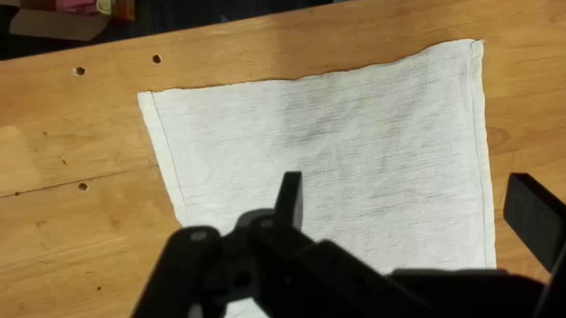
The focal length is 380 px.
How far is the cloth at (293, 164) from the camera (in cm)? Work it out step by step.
Real size ≈ 40.2 cm
Edges: (161, 173), (487, 152)
Apparent size = √((487 - 161)² + (173 - 152)²) = 327 px
Distance = focal length × real size / apparent size = 380 × 40.2 / 327 = 46.7 cm
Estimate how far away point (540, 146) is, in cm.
49.8
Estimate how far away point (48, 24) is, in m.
1.007
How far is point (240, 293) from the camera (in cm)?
11.4
